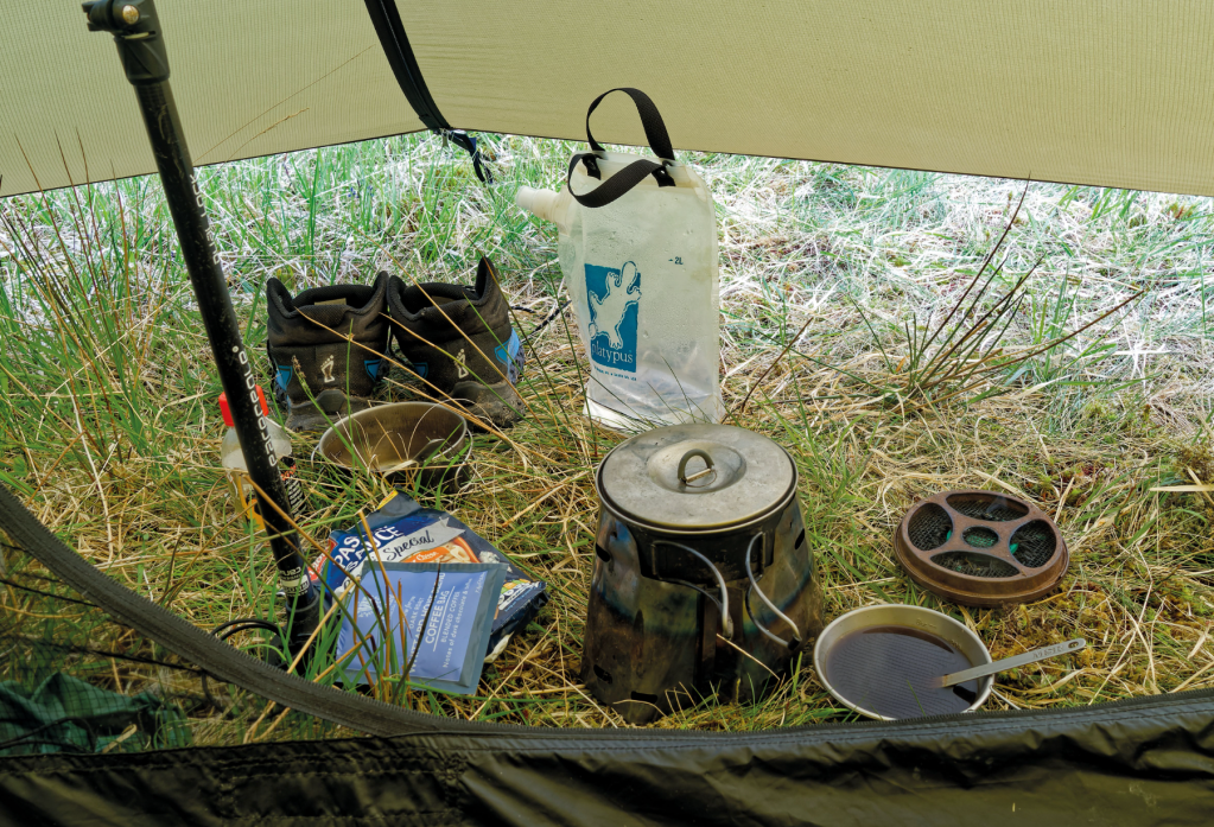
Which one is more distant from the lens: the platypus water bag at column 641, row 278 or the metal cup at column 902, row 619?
The platypus water bag.

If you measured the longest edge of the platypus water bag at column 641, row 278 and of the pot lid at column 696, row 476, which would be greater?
The platypus water bag.

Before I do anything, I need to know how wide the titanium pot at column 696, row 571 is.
Approx. 13.9 centimeters.

